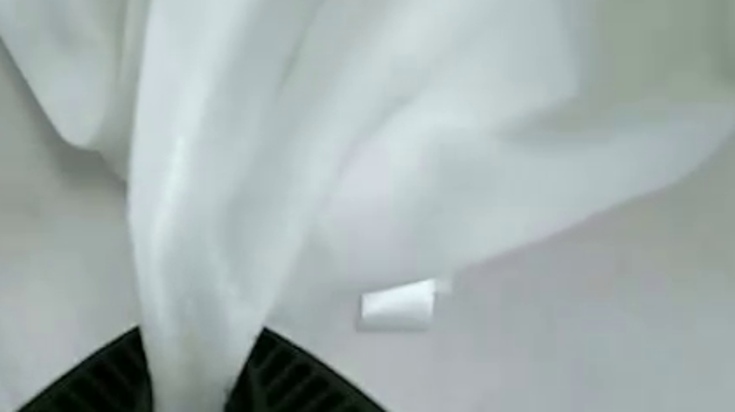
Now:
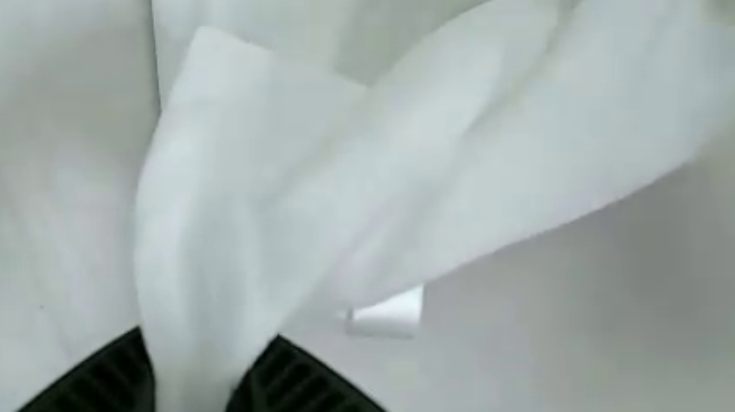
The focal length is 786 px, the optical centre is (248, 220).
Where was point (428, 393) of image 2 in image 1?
[418, 378]
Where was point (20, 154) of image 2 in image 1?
out of view
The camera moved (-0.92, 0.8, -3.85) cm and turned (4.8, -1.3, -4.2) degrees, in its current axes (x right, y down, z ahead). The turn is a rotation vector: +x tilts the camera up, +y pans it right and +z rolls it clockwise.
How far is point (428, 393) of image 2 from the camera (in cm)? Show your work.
Match in image 1: (418, 378)
Lens distortion: small
Without the rotation = (418, 378) rotated by (-4.8, 1.3, 4.2) degrees = (426, 462)
Shift in y = 462 − 393 = 69 px
Pixels from centre = 462 − 220 = 242 px
Depth = (focal length × move down − pixels from centre × move ahead) ÷ shift = (786 × 0.8 − 242 × (-3.85)) ÷ 69 = (628.8 − (-931.7)) ÷ 69 = 1560.5 ÷ 69 = 22.6 cm
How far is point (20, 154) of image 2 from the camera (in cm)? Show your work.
Match in image 1: out of view, so can't triangulate
Depth by eye ≈ 22.3 cm
